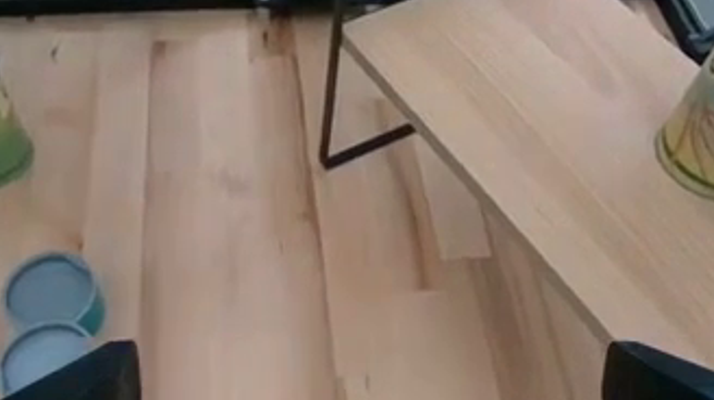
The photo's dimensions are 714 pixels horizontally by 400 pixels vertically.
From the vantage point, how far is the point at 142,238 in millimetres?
541

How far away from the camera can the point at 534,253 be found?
399 millimetres

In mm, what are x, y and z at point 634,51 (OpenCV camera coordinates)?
(191, -102, 504)

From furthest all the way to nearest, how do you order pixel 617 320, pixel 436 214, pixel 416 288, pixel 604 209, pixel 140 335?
pixel 436 214
pixel 416 288
pixel 140 335
pixel 604 209
pixel 617 320

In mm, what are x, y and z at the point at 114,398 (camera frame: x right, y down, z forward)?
(-32, 26, 89)

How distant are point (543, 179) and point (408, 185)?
0.187 metres

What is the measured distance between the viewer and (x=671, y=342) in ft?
1.208

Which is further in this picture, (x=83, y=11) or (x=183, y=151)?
(x=83, y=11)

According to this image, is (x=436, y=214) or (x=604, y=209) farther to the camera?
(x=436, y=214)

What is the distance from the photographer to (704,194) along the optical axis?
42.7cm

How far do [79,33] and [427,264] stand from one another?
40.7 cm

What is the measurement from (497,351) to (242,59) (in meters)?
0.362

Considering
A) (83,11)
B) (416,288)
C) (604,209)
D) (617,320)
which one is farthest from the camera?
(83,11)

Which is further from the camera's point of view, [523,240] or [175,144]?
[175,144]

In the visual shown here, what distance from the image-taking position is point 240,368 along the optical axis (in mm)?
484

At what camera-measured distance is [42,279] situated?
1.576 ft

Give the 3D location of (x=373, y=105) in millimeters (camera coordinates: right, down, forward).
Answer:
(14, -86, 654)

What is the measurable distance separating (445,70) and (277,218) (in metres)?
0.183

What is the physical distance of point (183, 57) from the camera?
670 millimetres

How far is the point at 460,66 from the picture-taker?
0.478m

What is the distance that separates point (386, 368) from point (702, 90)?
26.5cm

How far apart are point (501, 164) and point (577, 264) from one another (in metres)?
0.076

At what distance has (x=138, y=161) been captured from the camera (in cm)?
58.8
